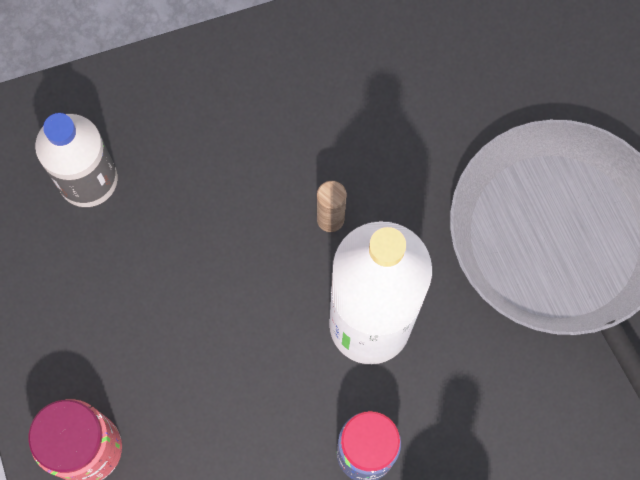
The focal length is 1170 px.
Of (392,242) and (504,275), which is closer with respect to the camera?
(392,242)

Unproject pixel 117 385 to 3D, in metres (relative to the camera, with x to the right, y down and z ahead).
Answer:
(-0.215, 0.154, 1.237)

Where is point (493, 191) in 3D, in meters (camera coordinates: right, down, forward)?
(0.193, -0.054, 1.296)

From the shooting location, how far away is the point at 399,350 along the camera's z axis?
123.2cm

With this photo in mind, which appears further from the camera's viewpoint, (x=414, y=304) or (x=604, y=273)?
(x=604, y=273)

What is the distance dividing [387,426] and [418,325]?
17.6 cm

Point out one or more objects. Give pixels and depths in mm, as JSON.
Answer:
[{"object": "cylinder", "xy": [331, 206], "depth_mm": 1203}]

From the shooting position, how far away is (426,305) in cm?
126.3

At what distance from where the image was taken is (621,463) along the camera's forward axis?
121.7 centimetres

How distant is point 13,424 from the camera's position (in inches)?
48.22

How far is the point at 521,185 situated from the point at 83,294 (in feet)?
1.630

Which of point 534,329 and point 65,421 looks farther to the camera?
point 534,329

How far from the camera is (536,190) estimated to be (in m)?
1.296

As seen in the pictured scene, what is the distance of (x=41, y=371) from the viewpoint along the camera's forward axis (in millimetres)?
1241

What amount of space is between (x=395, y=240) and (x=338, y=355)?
316mm

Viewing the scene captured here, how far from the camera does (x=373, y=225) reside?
103.2cm

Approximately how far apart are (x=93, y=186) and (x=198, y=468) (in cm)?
31.7

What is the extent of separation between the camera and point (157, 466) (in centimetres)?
121.4
